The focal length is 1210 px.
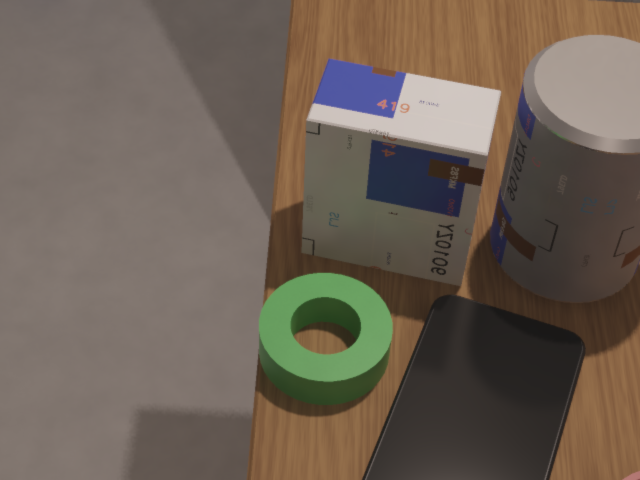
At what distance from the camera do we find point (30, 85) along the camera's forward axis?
1546mm

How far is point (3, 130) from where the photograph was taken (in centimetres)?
149.2

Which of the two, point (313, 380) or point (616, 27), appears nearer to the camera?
point (313, 380)

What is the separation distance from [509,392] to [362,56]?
0.239 metres

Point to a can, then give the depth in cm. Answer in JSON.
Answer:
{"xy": [573, 173], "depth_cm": 51.3}

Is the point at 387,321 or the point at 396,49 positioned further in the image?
the point at 396,49

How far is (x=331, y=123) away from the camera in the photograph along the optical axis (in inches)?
20.64

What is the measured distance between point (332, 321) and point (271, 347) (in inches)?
1.72

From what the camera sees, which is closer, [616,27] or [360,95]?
[360,95]

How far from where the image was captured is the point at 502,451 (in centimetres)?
51.7

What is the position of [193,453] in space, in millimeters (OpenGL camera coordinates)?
(-127, -214, -1209)

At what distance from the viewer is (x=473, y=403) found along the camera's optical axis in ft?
1.748

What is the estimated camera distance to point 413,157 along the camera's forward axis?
527mm

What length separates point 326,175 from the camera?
549 millimetres

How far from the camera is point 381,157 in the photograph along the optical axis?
20.93 inches

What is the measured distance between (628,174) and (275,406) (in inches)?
7.21

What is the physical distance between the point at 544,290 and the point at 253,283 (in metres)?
0.798

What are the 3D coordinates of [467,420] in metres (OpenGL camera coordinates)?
(0.064, -0.079, -0.527)
